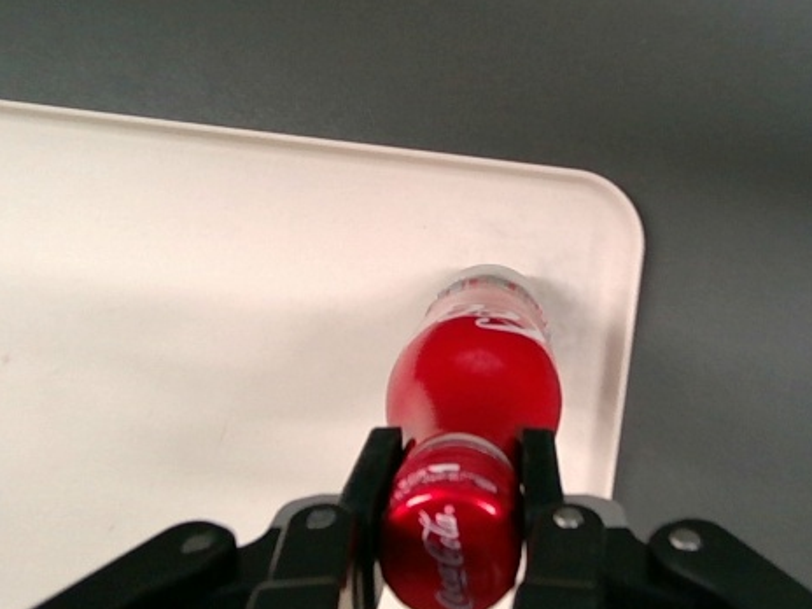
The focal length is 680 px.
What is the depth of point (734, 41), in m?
0.322
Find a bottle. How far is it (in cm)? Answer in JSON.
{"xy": [473, 382], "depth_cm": 16.6}
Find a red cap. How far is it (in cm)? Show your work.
Pixel: (448, 553)
Edges: (384, 526), (518, 526)
Apparent size = 518 − 384 = 134 px
Physical size ≈ 2.4 cm
Distance from the camera = focal length × physical size / apparent size = 680 × 2.4 / 134 = 12.2 cm
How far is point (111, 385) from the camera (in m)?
0.326
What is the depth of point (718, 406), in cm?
32.0
